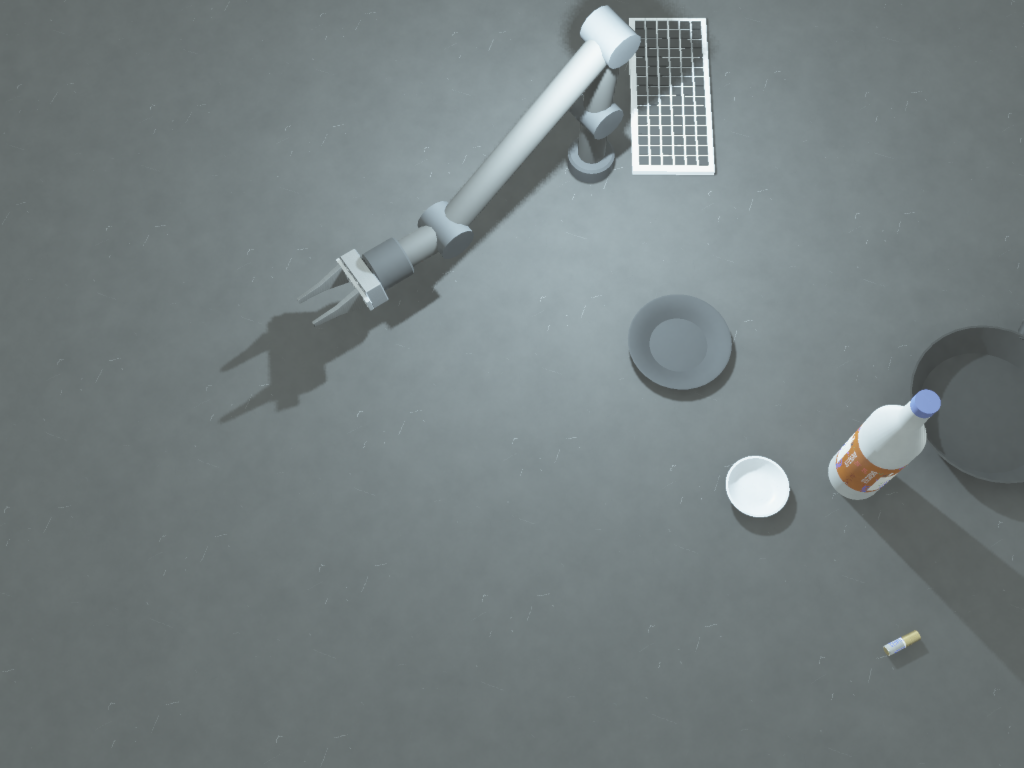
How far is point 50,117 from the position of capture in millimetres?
1793

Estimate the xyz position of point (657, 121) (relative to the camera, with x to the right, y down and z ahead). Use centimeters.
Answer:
(23.5, -42.5, 175.9)

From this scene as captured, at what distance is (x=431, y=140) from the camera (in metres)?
1.770

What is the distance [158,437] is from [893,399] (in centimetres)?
108.0

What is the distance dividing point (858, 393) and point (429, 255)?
2.171 feet

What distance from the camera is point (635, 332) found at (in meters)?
1.627

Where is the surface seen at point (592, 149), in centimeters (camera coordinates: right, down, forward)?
(12.4, -36.1, 167.2)

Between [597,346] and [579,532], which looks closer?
[579,532]

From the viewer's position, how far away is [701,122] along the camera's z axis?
5.765 ft

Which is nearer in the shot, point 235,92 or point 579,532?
point 579,532

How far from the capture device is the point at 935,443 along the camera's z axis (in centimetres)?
157.1

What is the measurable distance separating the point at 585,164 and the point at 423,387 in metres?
0.440

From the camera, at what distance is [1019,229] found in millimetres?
1700

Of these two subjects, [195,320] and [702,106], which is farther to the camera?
[702,106]

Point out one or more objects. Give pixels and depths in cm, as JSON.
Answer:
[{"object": "keyboard", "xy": [671, 98], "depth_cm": 177.8}, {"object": "bottle", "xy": [882, 446], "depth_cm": 136.7}]

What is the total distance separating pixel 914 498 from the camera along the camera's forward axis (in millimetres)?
1546

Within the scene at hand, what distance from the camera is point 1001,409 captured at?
5.212 ft

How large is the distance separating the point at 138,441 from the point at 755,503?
89.6cm
